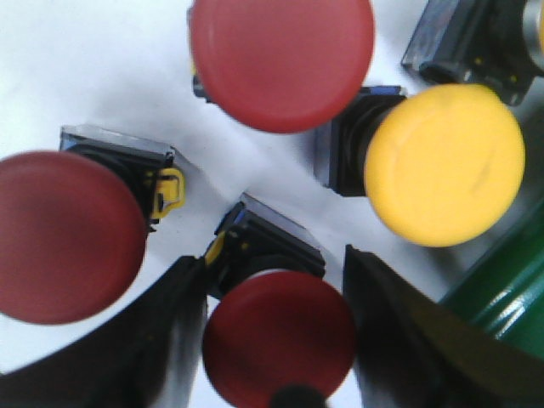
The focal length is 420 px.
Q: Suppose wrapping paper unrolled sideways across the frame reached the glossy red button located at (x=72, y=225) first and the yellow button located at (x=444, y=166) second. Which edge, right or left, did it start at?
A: left
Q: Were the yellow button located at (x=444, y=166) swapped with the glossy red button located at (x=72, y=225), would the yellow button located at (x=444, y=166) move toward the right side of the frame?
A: no
